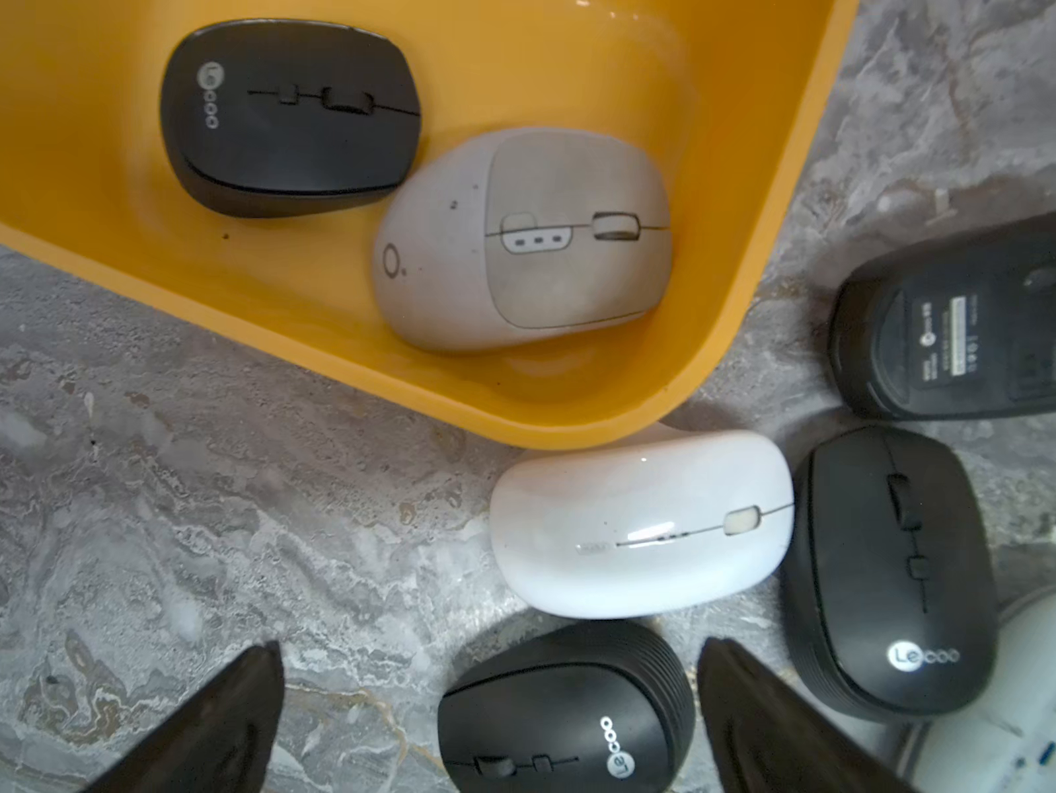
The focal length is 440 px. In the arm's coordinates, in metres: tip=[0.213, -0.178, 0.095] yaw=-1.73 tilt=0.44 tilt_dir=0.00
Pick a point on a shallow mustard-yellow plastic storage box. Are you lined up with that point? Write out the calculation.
Shallow mustard-yellow plastic storage box: at (32, 80)
Spot straight below the gripper: (504, 543)
Gap right in the picture ≈ -0.154 m
Gap up in the picture ≈ 0.150 m
Picture right, in the arm's axes = (cos(yaw), sin(yaw)) = (cos(-1.73), sin(-1.73)) = (-0.159, -0.987)
Picture up, in the arm's axes = (-sin(yaw), cos(yaw)) = (0.987, -0.159)
Move = gap right · picture right + gap up · picture up = -0.154 · (-0.159, -0.987) + 0.150 · (0.987, -0.159) = (0.173, 0.128) m
New position = tip + move = (0.213, -0.178) + (0.173, 0.128) = (0.386, -0.050) m
Distance to move = √(0.173² + 0.128²) = 0.215 m
Lined up (within 0.02 m)? 0.215 ≥ 0.02, so no
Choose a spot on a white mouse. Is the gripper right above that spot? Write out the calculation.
White mouse: at (653, 526)
Spot straight below the gripper: (504, 543)
Gap right in the picture ≈ 0.052 m
Gap up in the picture ≈ 0.009 m
Picture right, in the arm's axes = (cos(yaw), sin(yaw)) = (cos(-1.73), sin(-1.73)) = (-0.159, -0.987)
Picture up, in the arm's axes = (-sin(yaw), cos(yaw)) = (0.987, -0.159)
Move = gap right · picture right + gap up · picture up = 0.052 · (-0.159, -0.987) + 0.009 · (0.987, -0.159) = (0.001, -0.053) m
New position = tip + move = (0.213, -0.178) + (0.001, -0.053) = (0.214, -0.231) m
Distance to move = √(0.001² + (-0.053)²) = 0.053 m
Lined up (within 0.02 m)? 0.053 ≥ 0.02, so no
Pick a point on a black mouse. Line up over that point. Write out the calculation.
Black mouse: at (891, 606)
Spot straight below the gripper: (504, 543)
Gap right in the picture ≈ 0.129 m
Gap up in the picture ≈ -0.014 m
Picture right, in the arm's axes = (cos(yaw), sin(yaw)) = (cos(-1.73), sin(-1.73)) = (-0.159, -0.987)
Picture up, in the arm's axes = (-sin(yaw), cos(yaw)) = (0.987, -0.159)
Move = gap right · picture right + gap up · picture up = 0.129 · (-0.159, -0.987) + (-0.014) · (0.987, -0.159) = (-0.034, -0.125) m
New position = tip + move = (0.213, -0.178) + (-0.034, -0.125) = (0.179, -0.303) m
Distance to move = √((-0.034)² + (-0.125)²) = 0.130 m
Already lined up (within 0.02 m)? 0.130 ≥ 0.02, so no
